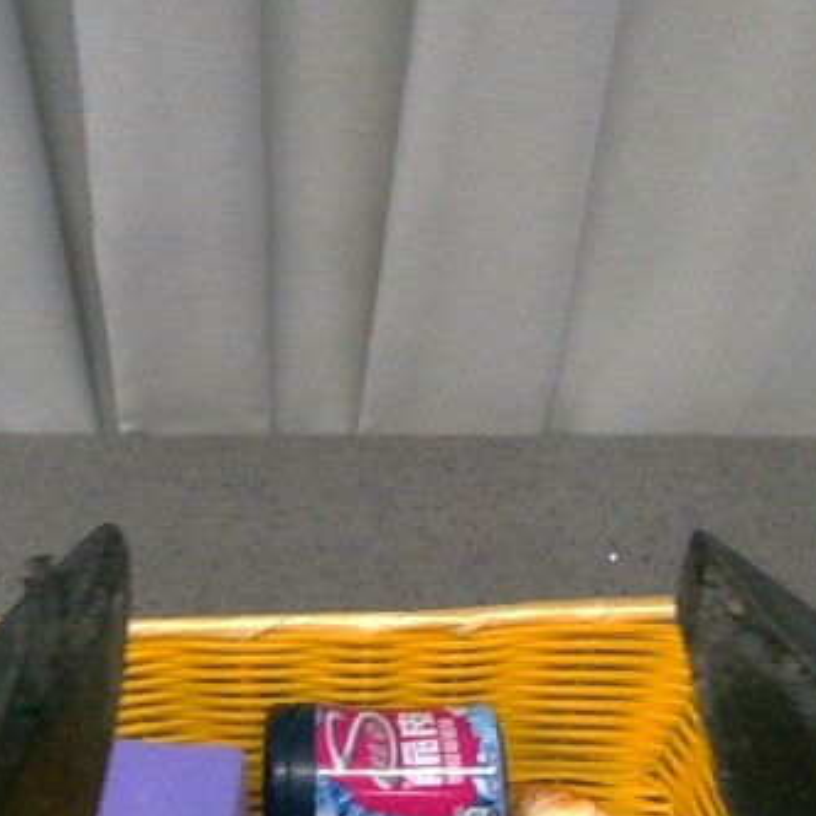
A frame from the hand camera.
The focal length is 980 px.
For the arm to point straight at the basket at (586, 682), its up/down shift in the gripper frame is 199 mm down.
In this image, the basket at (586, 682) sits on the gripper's right.
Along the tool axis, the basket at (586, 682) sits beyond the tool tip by 169 mm.
